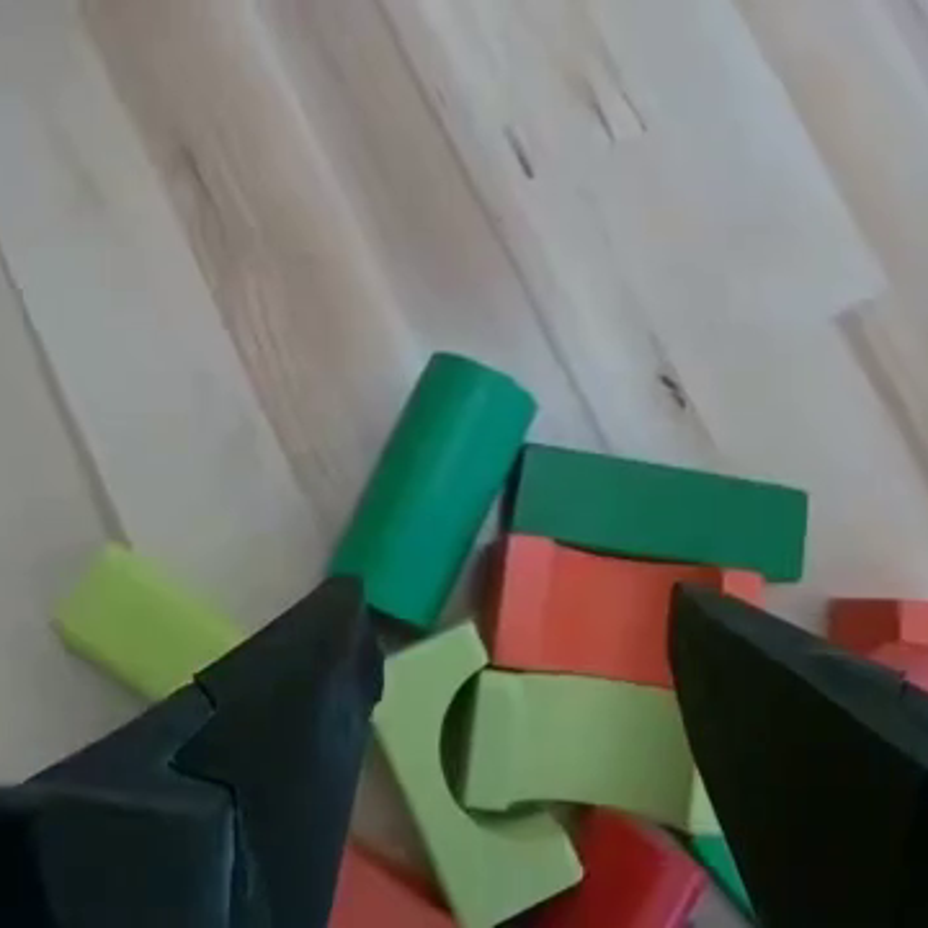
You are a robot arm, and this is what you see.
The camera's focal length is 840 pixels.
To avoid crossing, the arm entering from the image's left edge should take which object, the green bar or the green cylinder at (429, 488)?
The green cylinder

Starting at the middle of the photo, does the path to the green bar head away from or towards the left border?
Away from

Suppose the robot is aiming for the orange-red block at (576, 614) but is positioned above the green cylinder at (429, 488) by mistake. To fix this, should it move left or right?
Right

